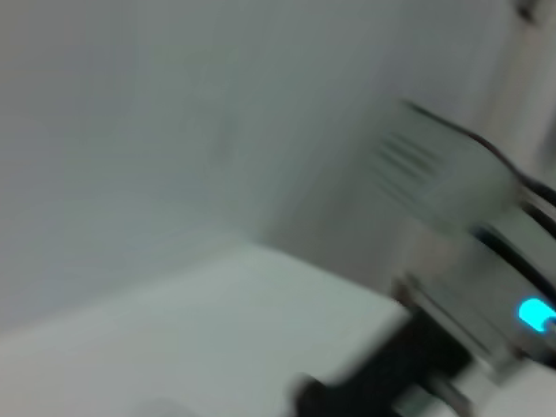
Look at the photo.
- Find the depth of the pale wall located at 76,75.
- about 0.517 m
- How do pixel 461,48 and pixel 47,344 compare, which is closer to the camera?
- pixel 47,344
- Report the depth value at pixel 160,40.
- about 0.580 m
- Pixel 90,416 — depth?
- about 0.491 m
